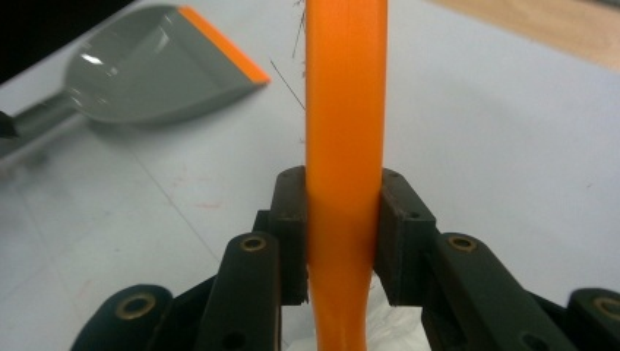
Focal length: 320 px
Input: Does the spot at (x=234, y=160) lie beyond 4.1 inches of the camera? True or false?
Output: true
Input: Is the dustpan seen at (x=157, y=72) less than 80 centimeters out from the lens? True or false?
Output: true
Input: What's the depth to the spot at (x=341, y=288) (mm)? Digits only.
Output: 94
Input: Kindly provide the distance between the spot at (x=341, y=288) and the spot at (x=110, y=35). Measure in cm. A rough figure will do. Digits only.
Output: 37
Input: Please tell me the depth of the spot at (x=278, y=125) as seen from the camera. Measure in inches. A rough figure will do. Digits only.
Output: 10
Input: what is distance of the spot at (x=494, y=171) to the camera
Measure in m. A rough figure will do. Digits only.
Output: 0.21
